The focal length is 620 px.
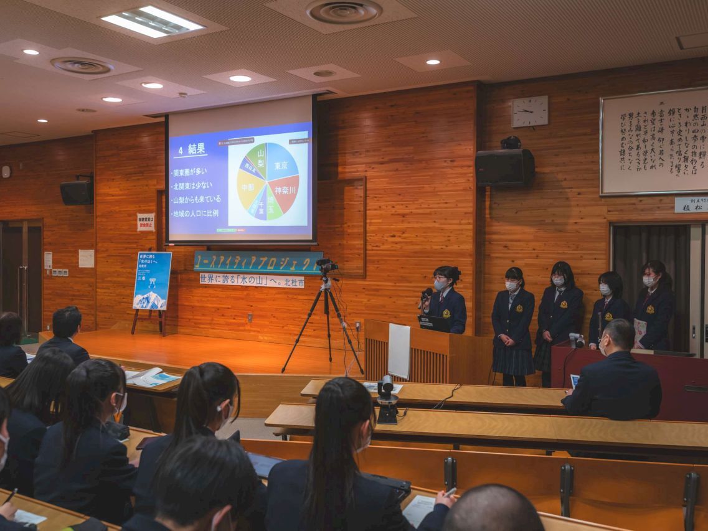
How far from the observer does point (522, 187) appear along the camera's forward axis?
6.52 m

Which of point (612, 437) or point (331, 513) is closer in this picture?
point (331, 513)

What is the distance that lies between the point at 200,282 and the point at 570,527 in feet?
23.9

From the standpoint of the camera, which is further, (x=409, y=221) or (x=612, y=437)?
(x=409, y=221)

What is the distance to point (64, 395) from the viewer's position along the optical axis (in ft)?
8.01

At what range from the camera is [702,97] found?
18.8 ft

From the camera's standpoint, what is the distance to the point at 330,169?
757 centimetres

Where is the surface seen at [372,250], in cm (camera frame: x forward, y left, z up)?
(732, -21, 18)

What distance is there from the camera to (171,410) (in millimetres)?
4851

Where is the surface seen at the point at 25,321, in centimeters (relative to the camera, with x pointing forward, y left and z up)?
(1090, 584, -100)

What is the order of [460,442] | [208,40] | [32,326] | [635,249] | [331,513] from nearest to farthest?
[331,513] → [460,442] → [208,40] → [635,249] → [32,326]

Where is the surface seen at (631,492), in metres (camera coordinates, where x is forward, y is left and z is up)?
(2.63, -1.18, -0.97)

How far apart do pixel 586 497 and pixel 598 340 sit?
10.9 ft

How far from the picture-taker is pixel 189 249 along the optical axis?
29.1ft

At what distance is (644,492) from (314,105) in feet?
18.7

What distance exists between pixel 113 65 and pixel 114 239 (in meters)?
3.88

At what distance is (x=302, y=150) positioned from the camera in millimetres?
7401

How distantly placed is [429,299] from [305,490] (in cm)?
426

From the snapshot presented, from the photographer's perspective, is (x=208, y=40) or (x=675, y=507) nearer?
(x=675, y=507)

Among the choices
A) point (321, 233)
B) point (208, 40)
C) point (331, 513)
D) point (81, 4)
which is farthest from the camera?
point (321, 233)

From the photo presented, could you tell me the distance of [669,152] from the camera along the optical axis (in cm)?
589

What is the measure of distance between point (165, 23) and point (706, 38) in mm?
4524

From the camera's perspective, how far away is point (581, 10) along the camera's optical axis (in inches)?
183
